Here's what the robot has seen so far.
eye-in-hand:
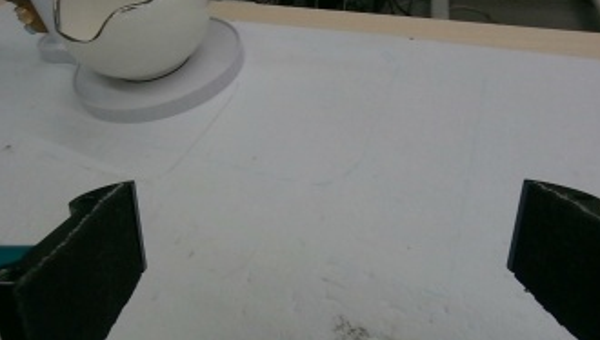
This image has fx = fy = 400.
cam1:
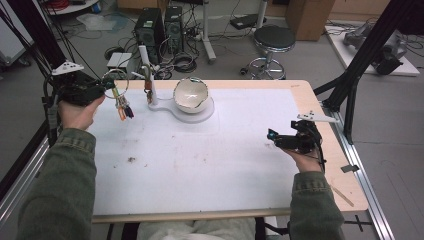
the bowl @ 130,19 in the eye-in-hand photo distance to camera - 29.2cm
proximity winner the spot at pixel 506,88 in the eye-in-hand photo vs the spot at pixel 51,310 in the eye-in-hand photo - the spot at pixel 51,310 in the eye-in-hand photo
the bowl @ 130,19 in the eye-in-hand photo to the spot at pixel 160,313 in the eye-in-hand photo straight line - 21.4cm
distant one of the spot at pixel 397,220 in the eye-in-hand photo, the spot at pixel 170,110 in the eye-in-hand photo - the spot at pixel 170,110 in the eye-in-hand photo
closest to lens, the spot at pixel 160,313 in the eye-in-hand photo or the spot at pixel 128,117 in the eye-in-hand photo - the spot at pixel 160,313 in the eye-in-hand photo
